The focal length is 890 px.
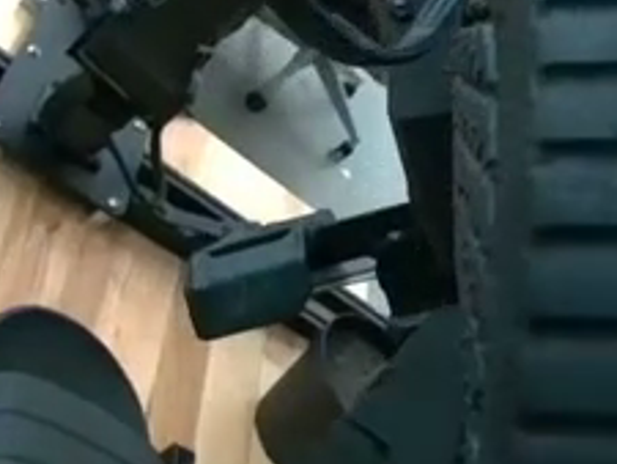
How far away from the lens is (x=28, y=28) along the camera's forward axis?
797 mm

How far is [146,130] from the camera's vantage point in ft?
2.51

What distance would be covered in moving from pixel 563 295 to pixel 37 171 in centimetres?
69.2

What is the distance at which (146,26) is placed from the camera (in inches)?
25.23

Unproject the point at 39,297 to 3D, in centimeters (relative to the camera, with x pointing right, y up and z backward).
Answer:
(-18.2, -4.5, -65.1)

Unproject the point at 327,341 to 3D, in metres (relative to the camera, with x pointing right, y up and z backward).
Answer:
(0.018, -0.087, -0.715)

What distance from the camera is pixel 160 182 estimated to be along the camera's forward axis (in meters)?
0.77

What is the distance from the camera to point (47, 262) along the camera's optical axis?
67.6 centimetres

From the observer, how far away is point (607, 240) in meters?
0.06

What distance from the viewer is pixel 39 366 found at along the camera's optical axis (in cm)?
36.5

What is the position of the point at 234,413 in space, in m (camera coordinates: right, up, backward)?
(-0.056, -0.145, -0.737)

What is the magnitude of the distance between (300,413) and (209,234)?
6.75 inches

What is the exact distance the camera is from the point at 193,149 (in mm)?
888

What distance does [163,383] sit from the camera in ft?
2.29
